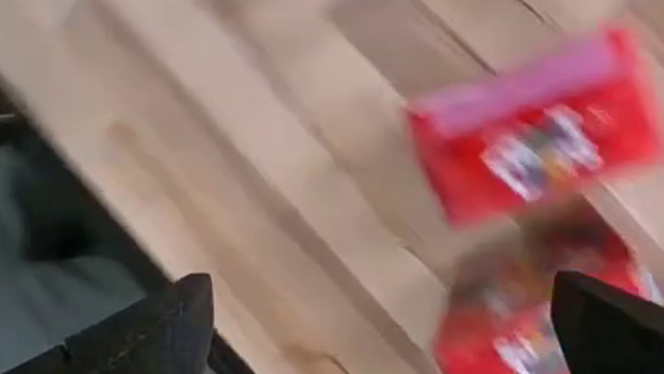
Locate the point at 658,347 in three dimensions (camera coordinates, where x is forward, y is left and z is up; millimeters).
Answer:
(75, -45, -22)

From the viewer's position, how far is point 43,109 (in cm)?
35.4

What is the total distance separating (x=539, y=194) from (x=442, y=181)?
29 millimetres

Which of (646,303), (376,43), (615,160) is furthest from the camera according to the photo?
(376,43)

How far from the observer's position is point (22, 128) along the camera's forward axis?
0.359 m

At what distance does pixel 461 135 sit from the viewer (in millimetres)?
169

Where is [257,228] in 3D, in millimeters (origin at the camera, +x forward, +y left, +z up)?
(327, 44, -25)

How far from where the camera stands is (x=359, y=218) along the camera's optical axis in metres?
0.309

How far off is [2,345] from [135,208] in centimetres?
41.4

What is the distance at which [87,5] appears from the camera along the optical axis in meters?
0.335

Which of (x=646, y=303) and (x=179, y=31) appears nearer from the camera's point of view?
(x=646, y=303)

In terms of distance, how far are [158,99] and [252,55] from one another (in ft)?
0.215

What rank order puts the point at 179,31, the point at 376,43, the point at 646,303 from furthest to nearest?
the point at 179,31
the point at 376,43
the point at 646,303

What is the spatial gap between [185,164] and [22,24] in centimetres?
14.1

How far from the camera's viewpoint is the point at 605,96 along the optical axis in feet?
0.512

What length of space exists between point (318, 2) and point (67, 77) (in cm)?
16.9

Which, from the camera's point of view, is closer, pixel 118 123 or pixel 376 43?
pixel 376 43

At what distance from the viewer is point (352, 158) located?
12.01 inches

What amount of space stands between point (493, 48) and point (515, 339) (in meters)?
0.160

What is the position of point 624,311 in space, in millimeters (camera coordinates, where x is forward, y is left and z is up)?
(84, -45, -19)

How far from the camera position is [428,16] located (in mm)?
283

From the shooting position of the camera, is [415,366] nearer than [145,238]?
Yes

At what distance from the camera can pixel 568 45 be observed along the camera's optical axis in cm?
26.8
